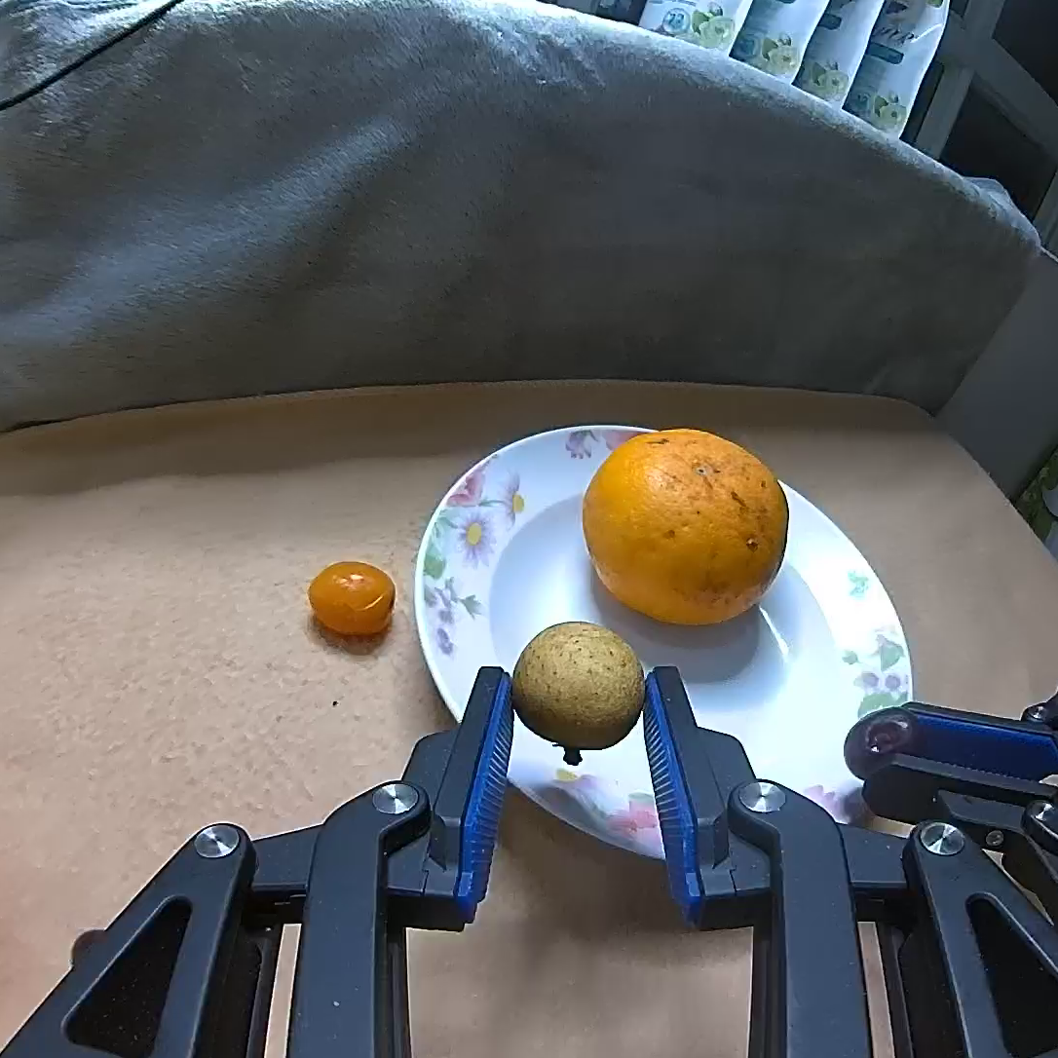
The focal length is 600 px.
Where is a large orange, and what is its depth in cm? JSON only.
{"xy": [685, 518], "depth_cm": 18.3}
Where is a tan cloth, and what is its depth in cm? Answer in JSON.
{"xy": [79, 606], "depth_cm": 15.7}
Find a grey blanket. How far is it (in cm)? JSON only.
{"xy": [397, 170], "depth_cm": 17.5}
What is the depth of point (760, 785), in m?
0.079
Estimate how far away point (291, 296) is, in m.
0.190
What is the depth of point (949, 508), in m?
0.331
